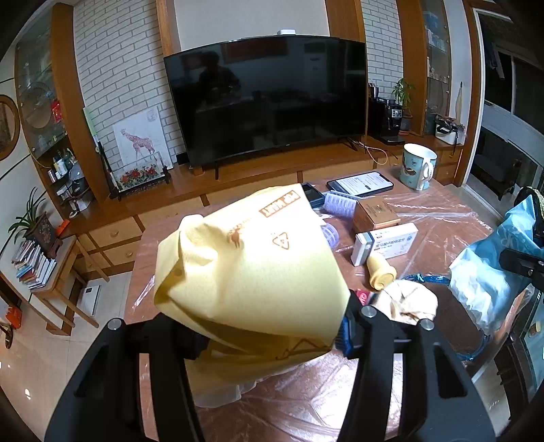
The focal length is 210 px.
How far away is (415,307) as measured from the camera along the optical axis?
0.381 ft

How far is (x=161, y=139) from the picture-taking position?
131.9 centimetres

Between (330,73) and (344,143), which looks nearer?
(330,73)

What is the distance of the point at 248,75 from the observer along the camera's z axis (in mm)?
950

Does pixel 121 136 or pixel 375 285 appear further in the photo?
pixel 121 136

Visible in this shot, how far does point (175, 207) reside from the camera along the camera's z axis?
113.4cm

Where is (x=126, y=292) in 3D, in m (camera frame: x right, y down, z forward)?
(-1.039, 0.509, 1.197)

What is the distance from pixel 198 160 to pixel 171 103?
1.872 ft

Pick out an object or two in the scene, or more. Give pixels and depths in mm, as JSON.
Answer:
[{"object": "TV", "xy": [265, 99], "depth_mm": 1061}]

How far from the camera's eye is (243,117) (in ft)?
3.593

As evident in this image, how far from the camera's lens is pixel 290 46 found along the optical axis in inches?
34.64

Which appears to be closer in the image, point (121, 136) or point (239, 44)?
point (239, 44)

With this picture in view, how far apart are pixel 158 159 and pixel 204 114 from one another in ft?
1.436

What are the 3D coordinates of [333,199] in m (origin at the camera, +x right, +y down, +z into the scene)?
(0.105, -0.038, 0.331)

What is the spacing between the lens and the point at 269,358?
0.198ft

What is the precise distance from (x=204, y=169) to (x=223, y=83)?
577 mm

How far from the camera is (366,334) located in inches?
2.54

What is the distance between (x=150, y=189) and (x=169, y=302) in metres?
1.428
